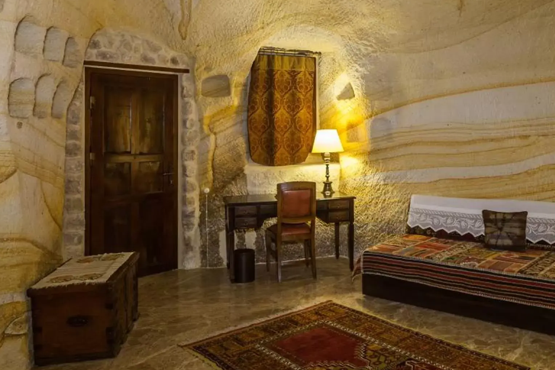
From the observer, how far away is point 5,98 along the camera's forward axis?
306cm

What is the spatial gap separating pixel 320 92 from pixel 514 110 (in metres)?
2.32

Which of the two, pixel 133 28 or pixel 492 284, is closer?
pixel 492 284

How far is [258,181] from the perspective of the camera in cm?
550

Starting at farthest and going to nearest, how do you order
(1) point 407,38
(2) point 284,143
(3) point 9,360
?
(2) point 284,143 > (1) point 407,38 > (3) point 9,360

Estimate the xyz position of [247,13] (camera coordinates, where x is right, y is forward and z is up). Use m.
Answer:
(-0.27, 4.74, 1.64)

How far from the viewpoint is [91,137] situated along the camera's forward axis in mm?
4737

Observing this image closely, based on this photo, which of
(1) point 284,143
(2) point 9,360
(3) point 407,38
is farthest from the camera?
(1) point 284,143

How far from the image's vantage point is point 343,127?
5.49m

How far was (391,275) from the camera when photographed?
3944 mm

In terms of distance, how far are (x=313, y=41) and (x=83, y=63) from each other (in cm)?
223

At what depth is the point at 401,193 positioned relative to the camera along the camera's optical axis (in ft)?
16.2

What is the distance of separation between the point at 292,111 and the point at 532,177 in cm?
263

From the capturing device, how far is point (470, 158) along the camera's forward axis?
4.30 meters

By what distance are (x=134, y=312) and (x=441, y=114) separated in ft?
9.84

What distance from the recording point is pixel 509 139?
4.01 meters

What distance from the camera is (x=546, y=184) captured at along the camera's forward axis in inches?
150

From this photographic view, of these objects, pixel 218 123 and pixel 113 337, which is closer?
pixel 113 337

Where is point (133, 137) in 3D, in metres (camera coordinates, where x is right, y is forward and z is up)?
(-1.30, 4.96, 0.47)

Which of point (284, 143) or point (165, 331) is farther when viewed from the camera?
point (284, 143)

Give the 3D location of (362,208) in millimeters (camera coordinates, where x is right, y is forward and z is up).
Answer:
(932, 5334, -244)

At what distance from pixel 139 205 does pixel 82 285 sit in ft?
6.29

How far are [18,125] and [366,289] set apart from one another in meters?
2.70
